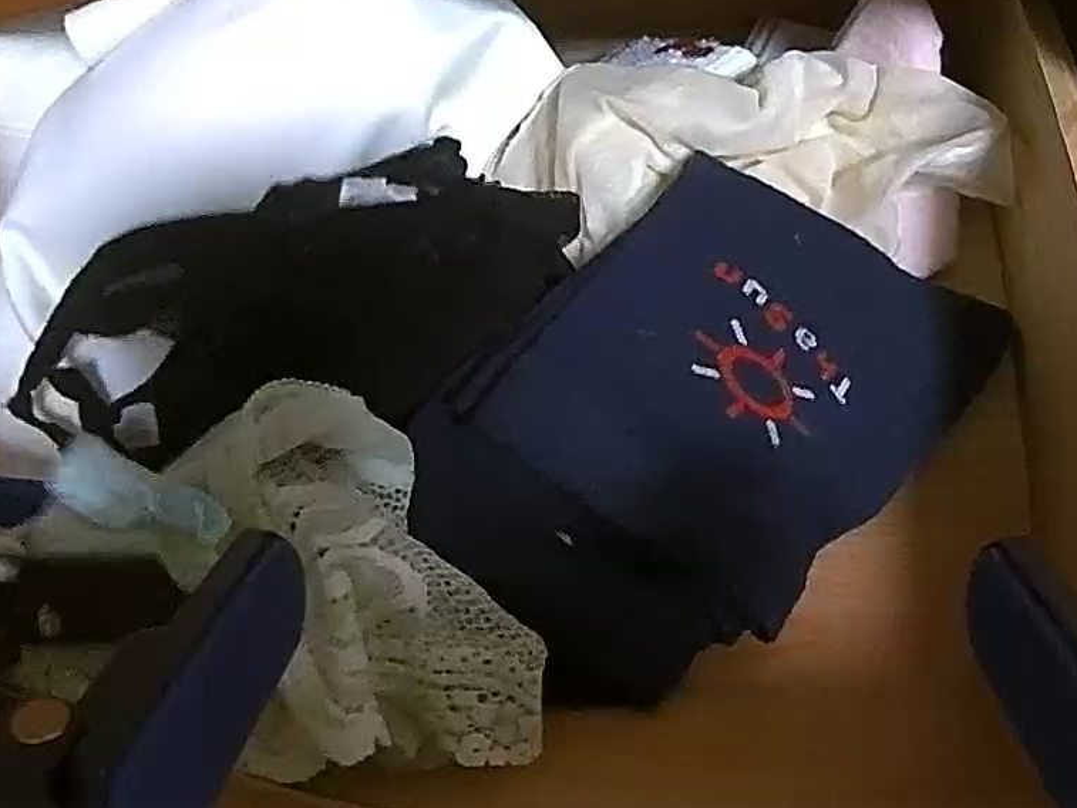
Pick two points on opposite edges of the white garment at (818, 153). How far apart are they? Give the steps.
Actual size ≈ 13.7 cm
Opposite edges: (501, 159), (1007, 150)
Size in pixels = √((1007 − 501)² + (159 − 150)²) = 506 px
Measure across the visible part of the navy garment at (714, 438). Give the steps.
Actual size ≈ 8.0 cm
Opposite edges: (546, 298), (833, 538)
Size in pixels = √((833 − 546)² + (538 − 298)²) = 374 px
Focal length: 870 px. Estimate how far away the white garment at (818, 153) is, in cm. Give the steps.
Distance = focal length × actual size / size in pixels = 870 × 13.7 / 506 = 23.6 cm
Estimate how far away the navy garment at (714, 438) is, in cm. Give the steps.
Distance = focal length × actual size / size in pixels = 870 × 8.0 / 374 = 18.6 cm
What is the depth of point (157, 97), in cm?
19.8
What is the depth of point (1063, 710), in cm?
7.9
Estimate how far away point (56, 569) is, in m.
0.13
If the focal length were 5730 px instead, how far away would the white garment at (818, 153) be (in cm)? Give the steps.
Distance = focal length × actual size / size in pixels = 5730 × 13.7 / 506 = 155.1 cm
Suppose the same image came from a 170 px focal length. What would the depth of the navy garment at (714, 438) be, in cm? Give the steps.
Distance = focal length × actual size / size in pixels = 170 × 8.0 / 374 = 3.6 cm
